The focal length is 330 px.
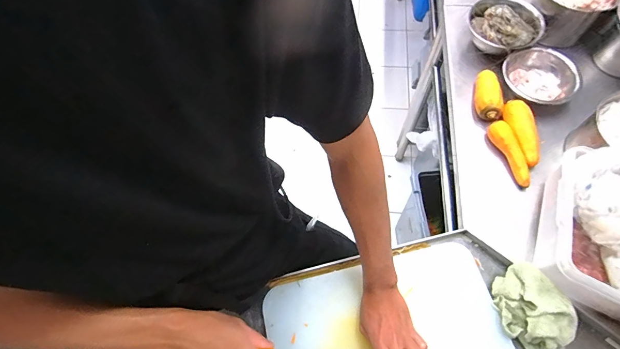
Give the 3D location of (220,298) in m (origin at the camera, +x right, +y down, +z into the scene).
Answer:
(-0.132, 0.182, 0.478)

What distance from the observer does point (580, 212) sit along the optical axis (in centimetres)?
52.7

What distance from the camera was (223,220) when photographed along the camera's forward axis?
0.391m

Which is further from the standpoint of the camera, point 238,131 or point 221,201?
point 221,201

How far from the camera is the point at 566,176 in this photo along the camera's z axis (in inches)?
22.91

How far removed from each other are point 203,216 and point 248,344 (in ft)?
0.614

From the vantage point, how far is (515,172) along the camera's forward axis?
689 millimetres

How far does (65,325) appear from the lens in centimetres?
33.9

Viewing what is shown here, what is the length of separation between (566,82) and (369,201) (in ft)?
2.185

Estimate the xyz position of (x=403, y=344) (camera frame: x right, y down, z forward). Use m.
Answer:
(0.137, 0.250, 0.480)

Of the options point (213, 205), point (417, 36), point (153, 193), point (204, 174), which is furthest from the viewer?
point (417, 36)

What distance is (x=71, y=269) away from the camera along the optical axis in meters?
0.289

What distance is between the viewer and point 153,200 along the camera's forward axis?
0.283 meters

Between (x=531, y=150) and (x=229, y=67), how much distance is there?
0.698 meters

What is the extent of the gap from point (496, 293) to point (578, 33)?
72.2cm

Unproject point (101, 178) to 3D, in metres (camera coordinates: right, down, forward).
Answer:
(-0.152, 0.003, 0.237)

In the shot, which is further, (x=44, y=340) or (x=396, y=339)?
(x=396, y=339)

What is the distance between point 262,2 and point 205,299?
1.295 feet

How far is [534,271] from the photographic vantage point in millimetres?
557

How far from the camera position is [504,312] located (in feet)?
1.783

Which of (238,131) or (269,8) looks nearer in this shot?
(269,8)

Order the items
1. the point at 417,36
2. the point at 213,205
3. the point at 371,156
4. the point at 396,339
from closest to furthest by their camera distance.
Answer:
the point at 213,205
the point at 371,156
the point at 396,339
the point at 417,36

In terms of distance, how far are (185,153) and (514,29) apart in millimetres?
872
